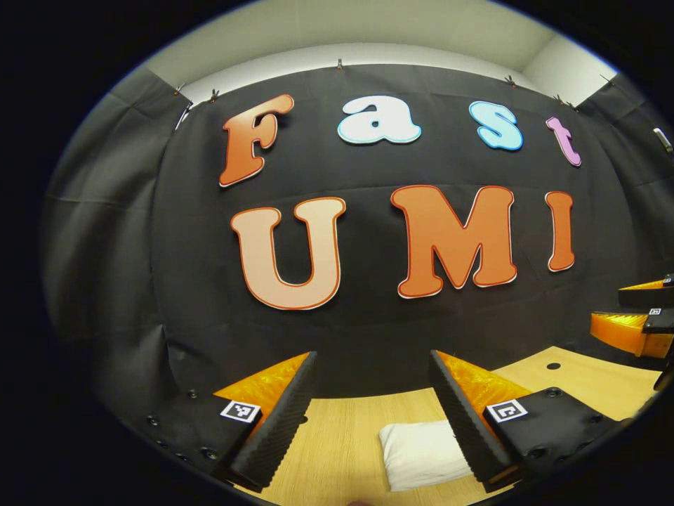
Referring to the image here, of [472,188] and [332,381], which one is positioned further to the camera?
[332,381]

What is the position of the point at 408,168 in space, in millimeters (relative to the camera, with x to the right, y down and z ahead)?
(178, -253, 526)

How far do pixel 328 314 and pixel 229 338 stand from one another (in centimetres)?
34.2

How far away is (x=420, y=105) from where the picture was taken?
1.746 ft

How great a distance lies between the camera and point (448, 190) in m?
0.504

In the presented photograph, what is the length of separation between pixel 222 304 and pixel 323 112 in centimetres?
72.6

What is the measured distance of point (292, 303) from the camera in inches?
22.76

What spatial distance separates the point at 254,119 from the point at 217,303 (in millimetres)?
678

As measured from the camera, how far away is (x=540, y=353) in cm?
48.9

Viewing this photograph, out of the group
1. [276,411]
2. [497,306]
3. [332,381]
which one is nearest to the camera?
[276,411]

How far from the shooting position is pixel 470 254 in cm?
48.9

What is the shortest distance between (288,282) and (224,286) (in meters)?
0.219

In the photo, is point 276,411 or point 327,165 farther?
point 327,165

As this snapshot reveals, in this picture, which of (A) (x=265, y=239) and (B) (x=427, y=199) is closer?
(B) (x=427, y=199)

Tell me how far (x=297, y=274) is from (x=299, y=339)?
21.2 centimetres

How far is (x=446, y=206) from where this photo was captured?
1.636ft

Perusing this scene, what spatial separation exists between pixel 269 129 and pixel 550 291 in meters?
1.071

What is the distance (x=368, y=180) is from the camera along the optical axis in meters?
0.541

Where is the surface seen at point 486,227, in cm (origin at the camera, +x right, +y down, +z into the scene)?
(38.0, -7.8, 48.2)

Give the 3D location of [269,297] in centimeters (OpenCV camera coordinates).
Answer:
(-18.9, 13.7, 59.0)

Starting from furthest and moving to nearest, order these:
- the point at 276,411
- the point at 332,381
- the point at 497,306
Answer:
the point at 332,381 → the point at 497,306 → the point at 276,411

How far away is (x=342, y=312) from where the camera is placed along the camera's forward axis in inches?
22.00

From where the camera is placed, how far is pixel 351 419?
0.485 metres
